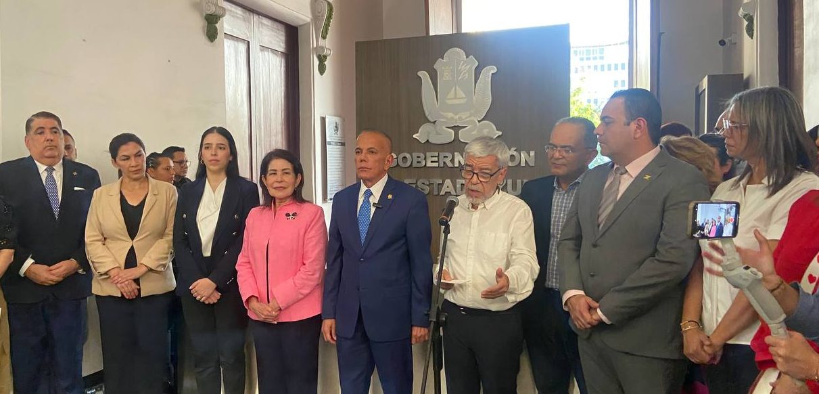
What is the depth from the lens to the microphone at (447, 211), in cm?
191.3
